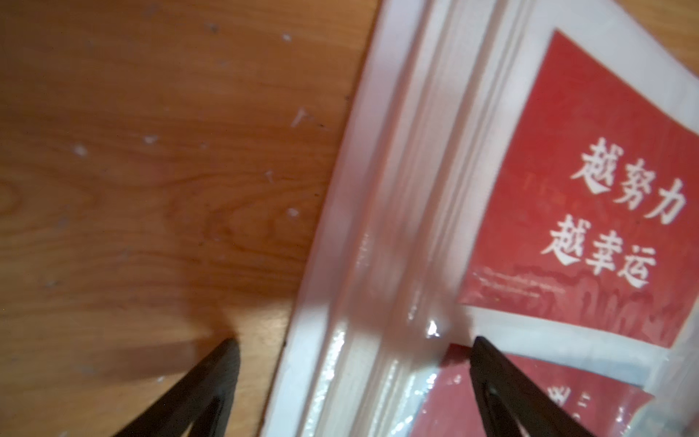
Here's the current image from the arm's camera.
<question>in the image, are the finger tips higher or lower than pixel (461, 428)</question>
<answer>higher</answer>
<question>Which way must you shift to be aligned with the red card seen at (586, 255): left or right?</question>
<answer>right</answer>
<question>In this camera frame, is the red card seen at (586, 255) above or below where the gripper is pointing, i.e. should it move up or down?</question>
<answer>up</answer>
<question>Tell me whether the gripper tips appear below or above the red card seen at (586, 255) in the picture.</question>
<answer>below</answer>
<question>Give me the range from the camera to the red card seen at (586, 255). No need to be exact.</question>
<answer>approximately 11 cm</answer>
